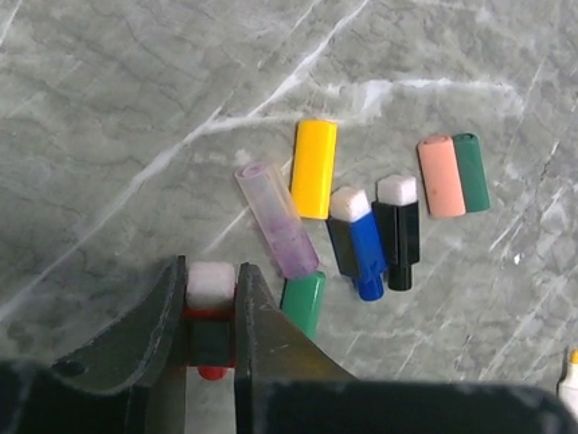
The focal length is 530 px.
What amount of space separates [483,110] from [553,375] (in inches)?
6.31

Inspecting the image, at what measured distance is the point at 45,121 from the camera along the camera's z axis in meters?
0.123

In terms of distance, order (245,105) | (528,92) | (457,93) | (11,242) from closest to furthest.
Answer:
(11,242) → (245,105) → (457,93) → (528,92)

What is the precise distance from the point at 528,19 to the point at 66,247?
21.0cm

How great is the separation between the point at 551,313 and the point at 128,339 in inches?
10.08

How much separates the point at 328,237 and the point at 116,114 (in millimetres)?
84

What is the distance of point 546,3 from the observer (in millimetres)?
237

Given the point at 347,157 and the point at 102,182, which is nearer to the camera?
the point at 102,182

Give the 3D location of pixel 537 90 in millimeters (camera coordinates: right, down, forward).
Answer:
(110, -56, 244)

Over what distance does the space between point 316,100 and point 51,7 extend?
0.084 meters

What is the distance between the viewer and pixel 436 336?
9.02 inches

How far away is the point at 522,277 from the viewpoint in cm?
26.1

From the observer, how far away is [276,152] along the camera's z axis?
166 millimetres

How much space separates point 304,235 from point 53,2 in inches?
3.76

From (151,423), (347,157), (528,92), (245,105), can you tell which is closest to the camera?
(151,423)

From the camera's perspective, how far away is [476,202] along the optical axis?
0.212 meters

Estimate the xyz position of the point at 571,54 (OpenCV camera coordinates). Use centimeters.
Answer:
(13.1, -7.6, 25.5)

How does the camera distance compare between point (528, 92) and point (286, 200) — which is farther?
point (528, 92)

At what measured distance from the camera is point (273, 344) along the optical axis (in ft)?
0.287

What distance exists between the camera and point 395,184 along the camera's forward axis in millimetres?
187

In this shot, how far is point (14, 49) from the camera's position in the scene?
11.7 cm

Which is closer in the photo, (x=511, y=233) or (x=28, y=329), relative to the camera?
(x=28, y=329)

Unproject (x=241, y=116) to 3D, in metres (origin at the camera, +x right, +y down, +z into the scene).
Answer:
(-0.014, -0.030, 0.156)
